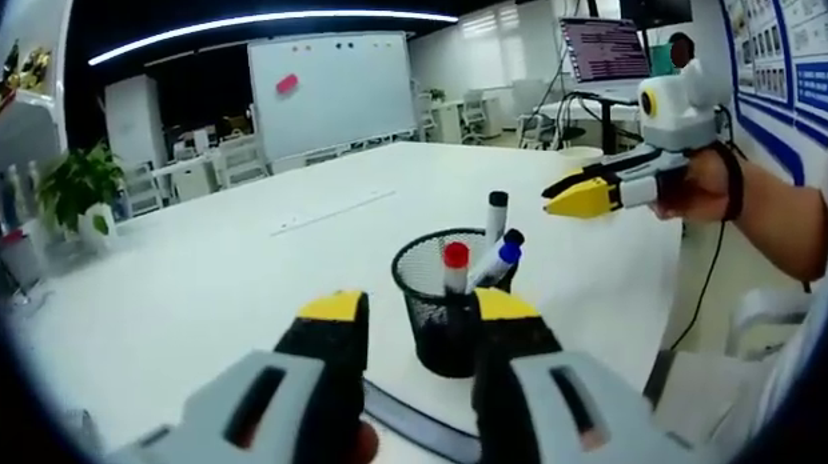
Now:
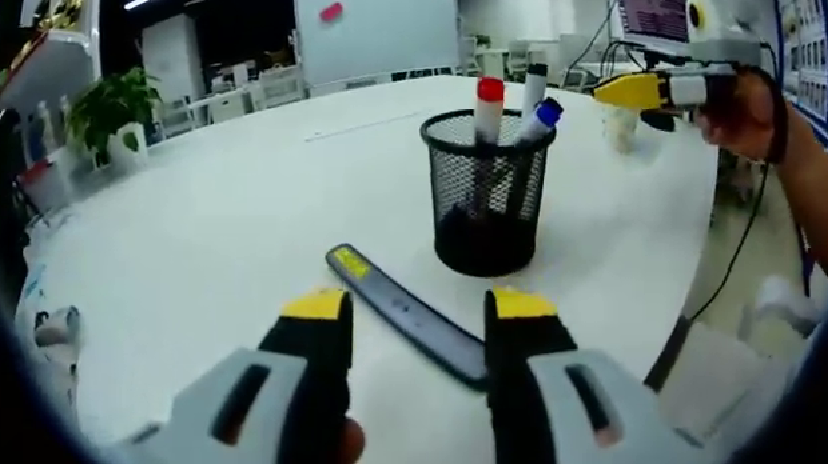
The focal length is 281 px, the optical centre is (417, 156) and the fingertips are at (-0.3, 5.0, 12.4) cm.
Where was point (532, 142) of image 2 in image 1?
[497, 279]
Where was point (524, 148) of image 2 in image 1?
[490, 284]
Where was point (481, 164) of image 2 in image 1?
[452, 306]
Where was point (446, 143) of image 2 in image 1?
[419, 293]
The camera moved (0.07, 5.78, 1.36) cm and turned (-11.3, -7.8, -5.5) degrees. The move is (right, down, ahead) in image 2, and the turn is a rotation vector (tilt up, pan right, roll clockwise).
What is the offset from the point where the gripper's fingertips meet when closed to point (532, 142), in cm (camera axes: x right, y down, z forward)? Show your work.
Same point in image 1: (497, 279)
Lens distortion: too large to triangulate
Depth ≈ 14.2 cm
Right of the camera ≈ 6.2 cm
Down from the camera ≈ -0.8 cm
Offset = (right, down, depth) - fingertips = (6.2, -0.8, 14.2) - (-0.3, 5.0, 12.4) = (6.5, -5.8, 1.8) cm
If I closed now, would that point be between the fingertips? no
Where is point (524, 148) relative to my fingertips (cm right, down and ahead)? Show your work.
Same point in image 1: (490, 284)
Lens distortion: too large to triangulate
Depth ≈ 13.9 cm
Right of the camera ≈ 5.6 cm
Down from the camera ≈ -0.4 cm
Offset = (right, down, depth) - fingertips = (5.6, -0.4, 13.9) - (-0.3, 5.0, 12.4) = (5.9, -5.4, 1.5) cm
If I closed now, would that point be between the fingertips? no
